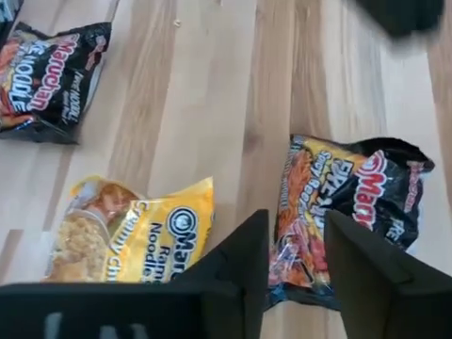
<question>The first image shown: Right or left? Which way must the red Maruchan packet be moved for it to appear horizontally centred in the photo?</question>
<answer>right</answer>
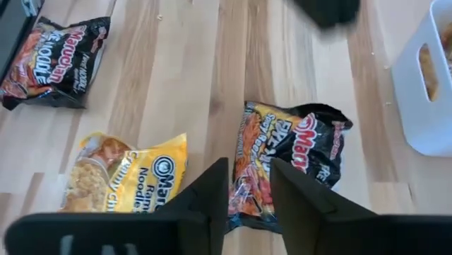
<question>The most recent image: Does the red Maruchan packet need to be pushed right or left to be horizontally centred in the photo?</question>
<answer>right</answer>
